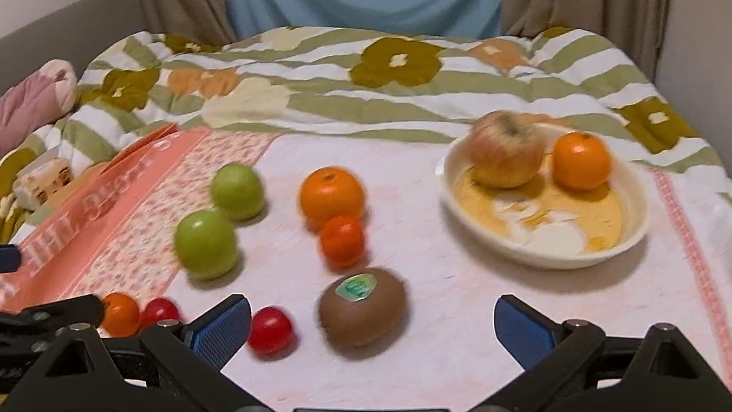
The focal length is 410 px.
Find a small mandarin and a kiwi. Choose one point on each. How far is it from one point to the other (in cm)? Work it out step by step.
Small mandarin: at (343, 240), depth ~ 29.7 cm
Kiwi: at (363, 307), depth ~ 24.0 cm
Gap in the image plane ~ 3.9 cm
Depth gap = 29.7 - 24.0 = 5.7 cm
Straight-line distance = sqrt(gap in the image plane**2 + depth gap**2) = sqrt(3.9**2 + 5.7**2) = 6.9 cm
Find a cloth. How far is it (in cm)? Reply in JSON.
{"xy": [473, 358], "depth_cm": 24.2}
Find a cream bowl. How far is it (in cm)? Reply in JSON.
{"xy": [635, 217], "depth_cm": 29.8}
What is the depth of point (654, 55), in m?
1.147
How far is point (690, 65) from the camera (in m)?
0.952
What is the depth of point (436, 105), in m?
0.887
